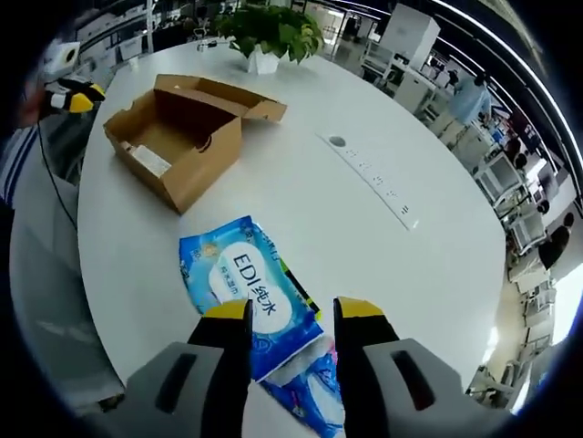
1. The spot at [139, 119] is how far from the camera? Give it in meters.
0.302 m
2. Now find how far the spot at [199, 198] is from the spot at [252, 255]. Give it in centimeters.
13.6 cm
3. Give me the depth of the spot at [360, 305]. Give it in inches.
3.7 in
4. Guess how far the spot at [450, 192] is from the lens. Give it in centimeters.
43.1 cm
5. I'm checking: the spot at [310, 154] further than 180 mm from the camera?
yes
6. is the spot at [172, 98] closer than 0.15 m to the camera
no
